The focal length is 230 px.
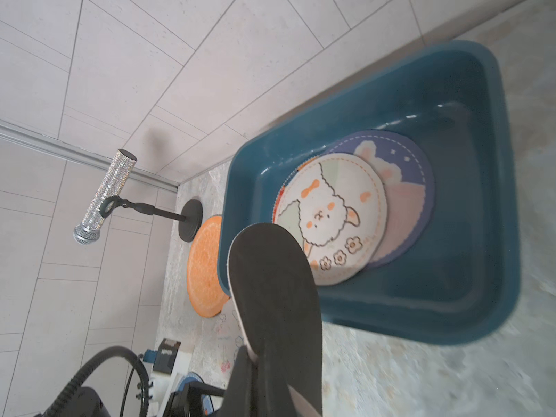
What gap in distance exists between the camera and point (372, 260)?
28.9 cm

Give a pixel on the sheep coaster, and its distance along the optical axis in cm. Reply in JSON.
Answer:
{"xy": [329, 217], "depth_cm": 33.1}

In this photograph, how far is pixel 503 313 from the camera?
6.58 inches

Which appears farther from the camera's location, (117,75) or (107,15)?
(117,75)

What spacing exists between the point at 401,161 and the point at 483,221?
9.6 cm

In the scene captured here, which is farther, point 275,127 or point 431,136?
point 275,127

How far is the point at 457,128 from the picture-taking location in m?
0.270

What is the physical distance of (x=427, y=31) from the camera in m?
0.306

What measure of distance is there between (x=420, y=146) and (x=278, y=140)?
19.5 centimetres

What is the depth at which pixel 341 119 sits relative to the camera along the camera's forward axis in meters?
0.328

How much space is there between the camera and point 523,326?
0.694 ft

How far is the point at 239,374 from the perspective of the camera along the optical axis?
0.070 m

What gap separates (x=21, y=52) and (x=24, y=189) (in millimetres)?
360

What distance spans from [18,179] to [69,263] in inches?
9.27

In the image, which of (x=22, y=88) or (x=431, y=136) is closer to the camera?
(x=431, y=136)

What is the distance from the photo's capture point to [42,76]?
0.394m

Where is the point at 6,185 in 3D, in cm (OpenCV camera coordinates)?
(-67.9, -5.5, 52.2)

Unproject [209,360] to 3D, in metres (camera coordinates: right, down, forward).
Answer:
(-0.149, 0.305, 0.477)
